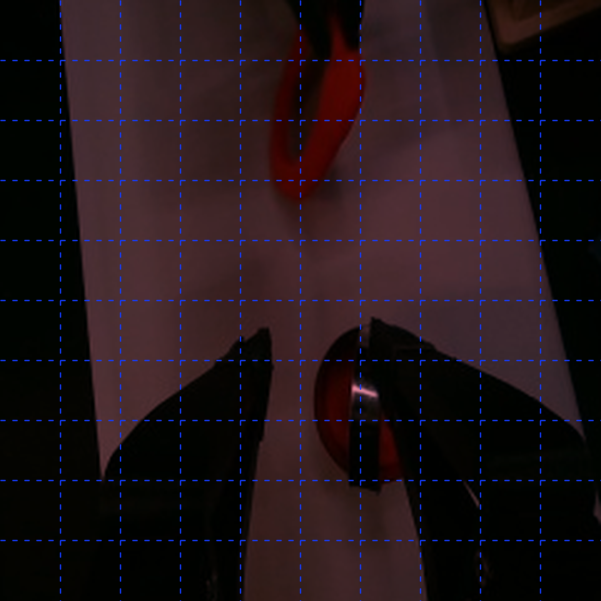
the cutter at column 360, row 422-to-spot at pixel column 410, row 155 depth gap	6.2 cm
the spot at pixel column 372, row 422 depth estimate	16.3 cm
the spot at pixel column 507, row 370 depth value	20.4 cm
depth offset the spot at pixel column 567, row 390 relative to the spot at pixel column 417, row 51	-3.5 cm
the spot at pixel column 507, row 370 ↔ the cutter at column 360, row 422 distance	9.3 cm
